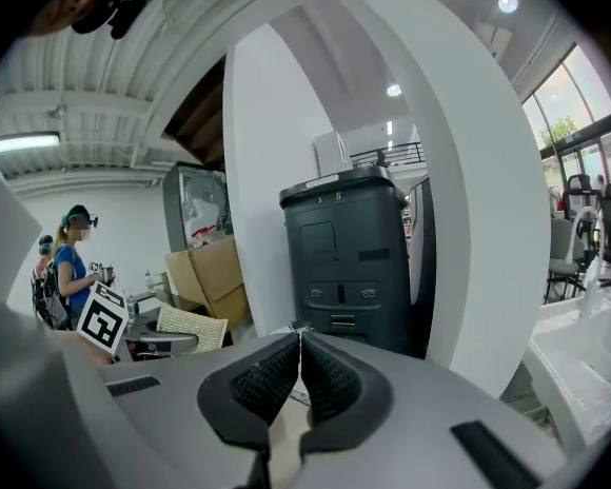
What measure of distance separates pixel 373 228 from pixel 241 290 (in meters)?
0.739

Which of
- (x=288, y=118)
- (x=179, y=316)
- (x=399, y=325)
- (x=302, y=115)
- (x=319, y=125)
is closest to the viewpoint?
(x=179, y=316)

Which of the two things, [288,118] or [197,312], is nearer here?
[197,312]

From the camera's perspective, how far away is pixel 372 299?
2.012 ft

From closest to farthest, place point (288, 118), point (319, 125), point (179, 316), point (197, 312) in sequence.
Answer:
point (179, 316) → point (197, 312) → point (288, 118) → point (319, 125)

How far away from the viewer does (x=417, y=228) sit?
885 millimetres

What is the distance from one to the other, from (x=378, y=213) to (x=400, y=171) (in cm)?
584.1

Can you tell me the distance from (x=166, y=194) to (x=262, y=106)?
134.1 centimetres

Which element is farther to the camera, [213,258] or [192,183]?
[192,183]

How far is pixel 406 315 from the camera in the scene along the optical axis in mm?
607

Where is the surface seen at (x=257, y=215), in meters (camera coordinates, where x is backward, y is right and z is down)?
(-0.862, -0.267, -0.164)

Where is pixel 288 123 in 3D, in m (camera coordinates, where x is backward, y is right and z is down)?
(-1.292, -0.153, -1.129)

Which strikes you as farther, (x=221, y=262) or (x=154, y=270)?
(x=154, y=270)

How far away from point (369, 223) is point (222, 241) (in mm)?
697

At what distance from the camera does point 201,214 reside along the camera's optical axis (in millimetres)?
1406

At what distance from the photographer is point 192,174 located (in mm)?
1348

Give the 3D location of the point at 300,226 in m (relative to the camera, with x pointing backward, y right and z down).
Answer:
(-0.722, -0.021, -0.084)

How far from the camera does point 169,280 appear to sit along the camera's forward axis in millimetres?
926

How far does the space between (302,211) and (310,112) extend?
6.934 ft

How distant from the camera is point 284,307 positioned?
39.03 inches

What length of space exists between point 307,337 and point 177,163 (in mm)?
1882

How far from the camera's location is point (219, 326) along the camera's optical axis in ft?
0.871

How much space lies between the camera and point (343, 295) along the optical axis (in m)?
0.661
